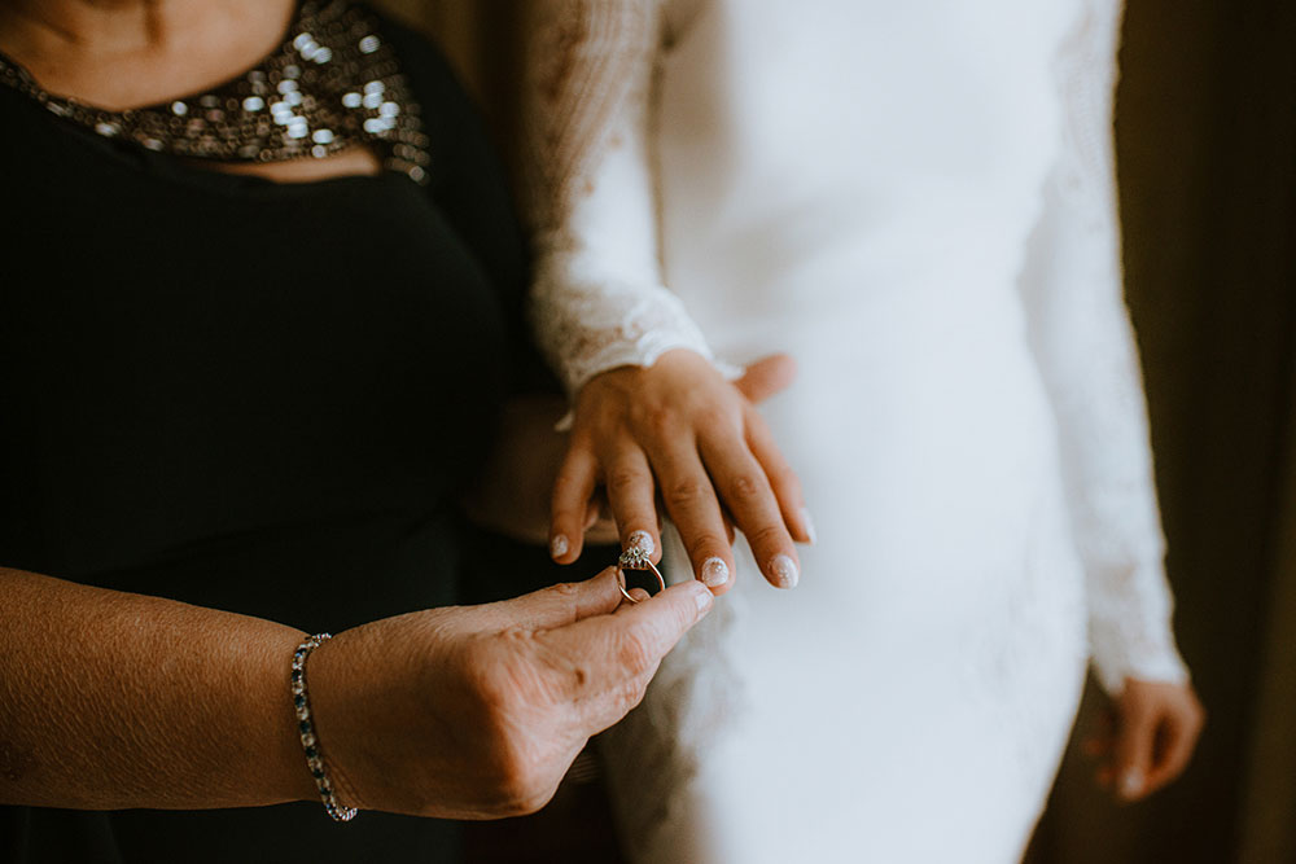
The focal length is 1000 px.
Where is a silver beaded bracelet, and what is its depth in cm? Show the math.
Position in the image: (310, 731)
Edge pixels: (298, 645), (333, 820)
Size in the image = √((333 − 298)² + (820 − 645)²) = 178 px
Real size ≈ 6.3 cm
Distance from the camera = focal length × real size ÷ size in the image = 1000 × 6.3 ÷ 178 = 35.4 cm
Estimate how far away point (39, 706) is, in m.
0.369
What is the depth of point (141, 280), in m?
0.464
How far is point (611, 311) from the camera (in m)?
0.496
